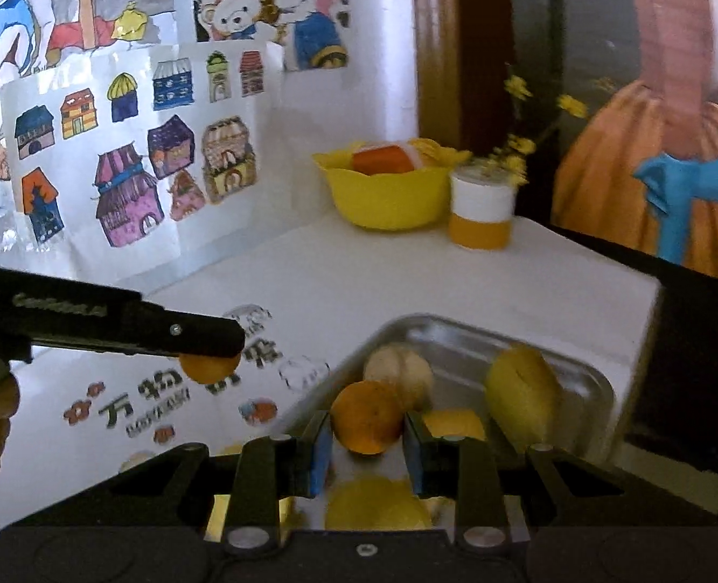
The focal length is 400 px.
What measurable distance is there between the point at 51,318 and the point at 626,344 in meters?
0.426

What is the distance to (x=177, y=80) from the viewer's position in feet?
1.271

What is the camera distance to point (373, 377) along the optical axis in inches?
11.01

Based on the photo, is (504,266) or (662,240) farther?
(662,240)

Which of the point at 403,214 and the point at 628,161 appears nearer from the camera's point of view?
the point at 403,214

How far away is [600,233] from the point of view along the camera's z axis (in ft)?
2.377

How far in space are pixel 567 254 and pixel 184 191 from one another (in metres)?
0.492

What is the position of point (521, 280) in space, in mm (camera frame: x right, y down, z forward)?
(186, -15, 435)

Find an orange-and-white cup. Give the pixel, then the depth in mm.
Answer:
(481, 212), 466 mm

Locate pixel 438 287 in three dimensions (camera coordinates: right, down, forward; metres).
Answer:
(0.085, -0.005, 0.431)

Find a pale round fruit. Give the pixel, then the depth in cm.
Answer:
(399, 371), 27.0 cm

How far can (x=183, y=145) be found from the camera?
1.381 feet

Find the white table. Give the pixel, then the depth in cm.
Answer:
(363,282), 45.1 cm

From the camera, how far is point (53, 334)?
0.330 feet

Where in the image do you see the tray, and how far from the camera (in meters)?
[476,334], 0.336 meters

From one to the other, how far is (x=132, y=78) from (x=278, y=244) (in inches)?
11.99

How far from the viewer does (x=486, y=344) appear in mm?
327

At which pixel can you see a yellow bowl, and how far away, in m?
[387, 191], 0.490 m

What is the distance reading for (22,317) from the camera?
0.092 metres

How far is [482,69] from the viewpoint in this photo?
23.28 inches

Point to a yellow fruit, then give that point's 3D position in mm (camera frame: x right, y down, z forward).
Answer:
(522, 390), at (102, 61, 232)

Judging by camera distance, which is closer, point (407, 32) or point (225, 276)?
point (225, 276)

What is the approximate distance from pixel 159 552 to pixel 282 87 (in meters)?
0.567
